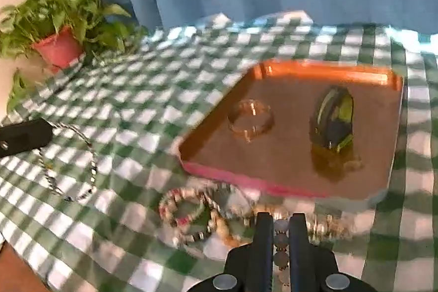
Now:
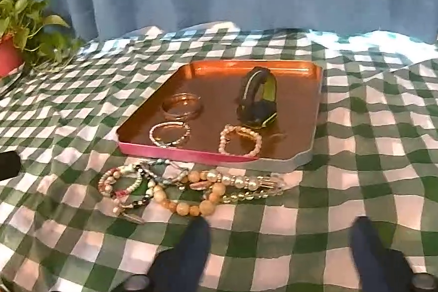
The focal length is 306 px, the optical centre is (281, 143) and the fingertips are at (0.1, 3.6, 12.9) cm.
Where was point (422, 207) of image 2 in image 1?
out of view
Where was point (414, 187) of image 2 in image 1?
out of view
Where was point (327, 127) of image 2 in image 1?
[405, 156]
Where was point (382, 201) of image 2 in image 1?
out of view
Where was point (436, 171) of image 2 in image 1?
out of view
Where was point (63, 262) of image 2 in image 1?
[121, 290]
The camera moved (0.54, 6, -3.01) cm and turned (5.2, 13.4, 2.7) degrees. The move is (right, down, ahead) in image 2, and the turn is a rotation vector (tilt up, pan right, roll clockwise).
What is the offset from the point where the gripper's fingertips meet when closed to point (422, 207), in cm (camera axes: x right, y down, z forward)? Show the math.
Match in image 1: out of view, so can't triangulate
Depth by eye ≈ 25.4 cm
Right of the camera ≈ 13.0 cm
Down from the camera ≈ 5.9 cm
From the fingertips = (right, down, depth) − fingertips = (13.0, 5.9, 25.4) − (0.1, 3.6, 12.9) = (12.9, 2.3, 12.5) cm
If I closed now, would that point be between the fingertips? no
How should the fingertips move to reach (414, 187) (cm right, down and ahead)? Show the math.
Match in image 1: out of view, so can't triangulate
Depth by eye ≈ 26.7 cm
Right of the camera ≈ 12.6 cm
Down from the camera ≈ 4.2 cm
From the fingertips = (right, down, depth) − fingertips = (12.6, 4.2, 26.7) − (0.1, 3.6, 12.9) = (12.5, 0.6, 13.8) cm
If I closed now, would that point be between the fingertips? no
